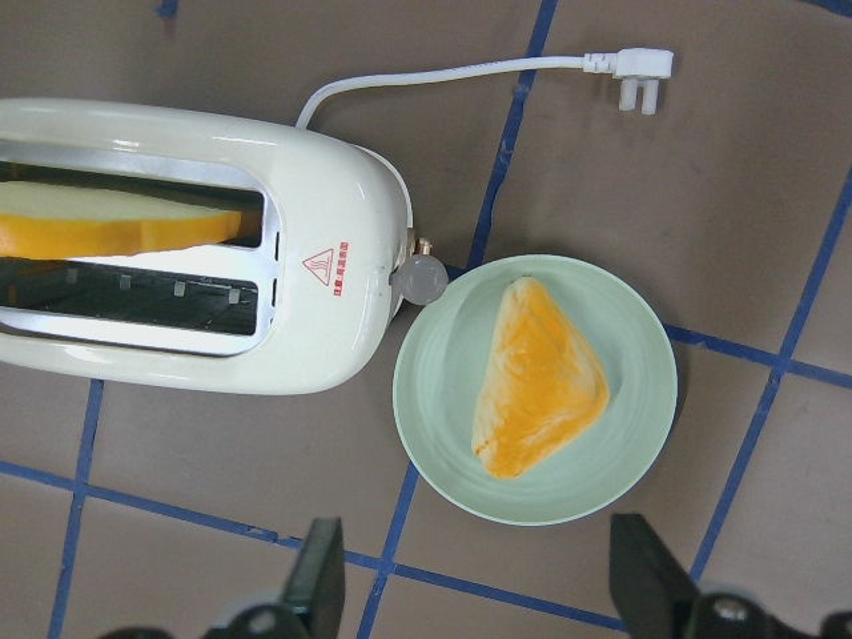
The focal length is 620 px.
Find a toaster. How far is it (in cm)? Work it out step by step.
Pixel: (282, 312)
Edge pixels: (184, 388), (213, 115)
Span in pixels = √((213 - 184)² + (388 - 115)²) = 275 px
Real span ≈ 13.0 cm
Distance from the camera = focal length × real span / span in pixels = 620 × 13.0 / 275 = 29.3 cm
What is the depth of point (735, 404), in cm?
45.7
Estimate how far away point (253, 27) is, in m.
0.413
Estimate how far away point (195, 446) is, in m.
0.472
